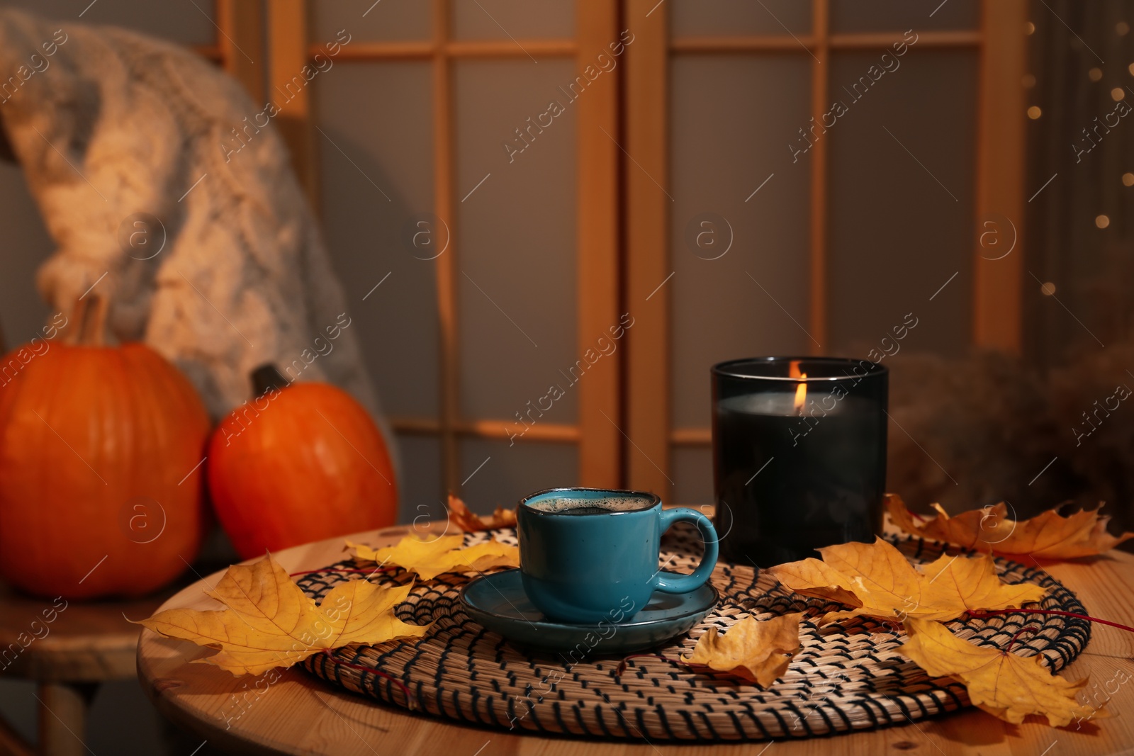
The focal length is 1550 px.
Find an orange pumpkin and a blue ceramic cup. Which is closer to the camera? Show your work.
Orange pumpkin: at (300, 468), depth ≈ 122.0 cm
Blue ceramic cup: at (600, 552), depth ≈ 73.1 cm
Comparison: 73.1 < 122.0
Answer: blue ceramic cup
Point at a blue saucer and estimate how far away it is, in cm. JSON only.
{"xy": [587, 640], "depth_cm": 71.9}
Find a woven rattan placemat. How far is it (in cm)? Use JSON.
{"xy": [674, 691], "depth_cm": 68.8}
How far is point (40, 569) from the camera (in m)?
1.175
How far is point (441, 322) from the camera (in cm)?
175.8
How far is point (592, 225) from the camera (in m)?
1.678
